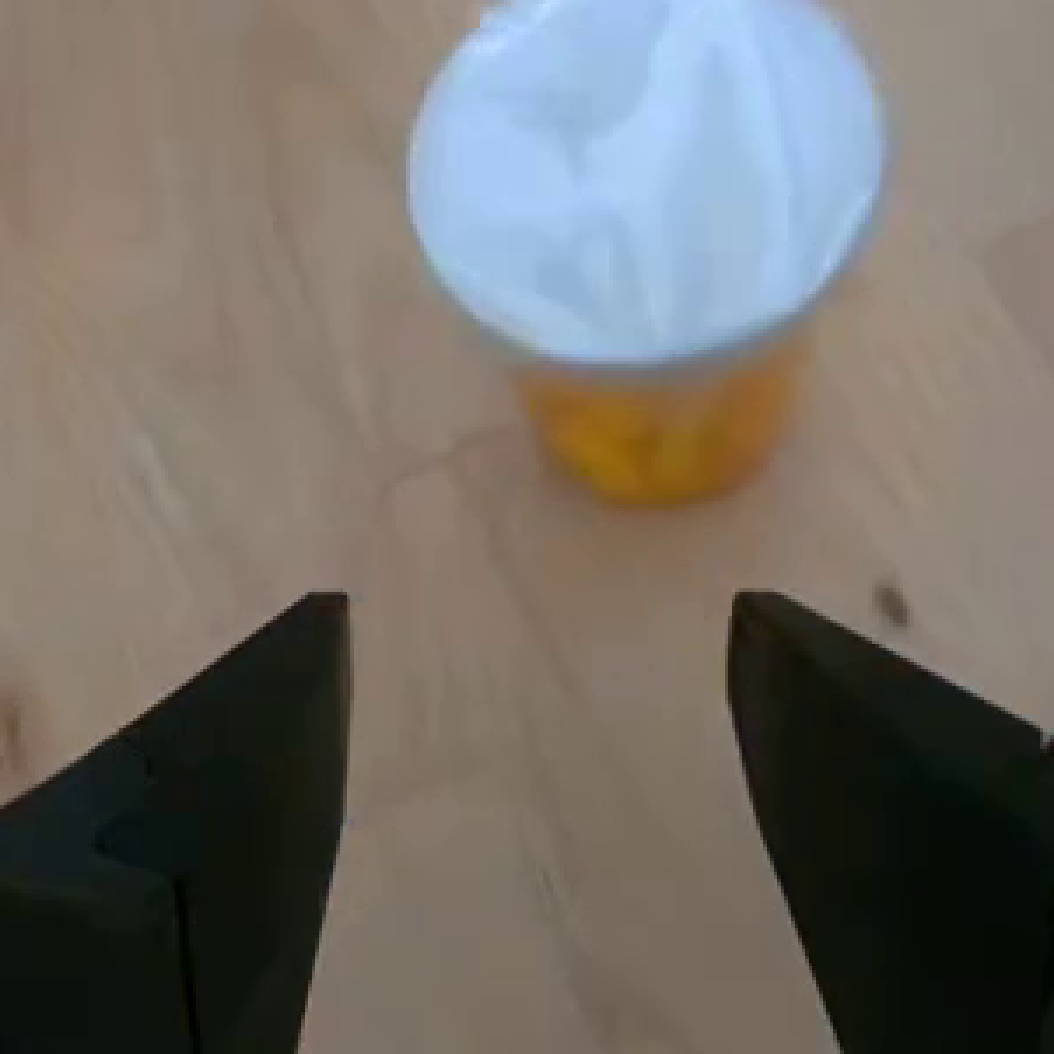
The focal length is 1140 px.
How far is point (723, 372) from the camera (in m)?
0.111
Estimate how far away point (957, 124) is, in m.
0.169
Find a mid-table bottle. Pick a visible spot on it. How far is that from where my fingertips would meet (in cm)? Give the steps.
Where the fingertips would meet: at (536, 633), depth: about 10.9 cm
Mid-table bottle: at (653, 190), depth: about 10.7 cm
Ahead = object depth - fingertip depth = 10.7 - 10.9 = -0.2 cm
Right of the fingertips: about 1.1 cm
Down from the fingertips: about -4.2 cm
Total distance = sqrt(ahead^2 + right^2 + down^2) = sqrt((-0.2)^2 + 1.1^2 + (-4.2)^2) = 4.3 cm
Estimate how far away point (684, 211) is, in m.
0.106
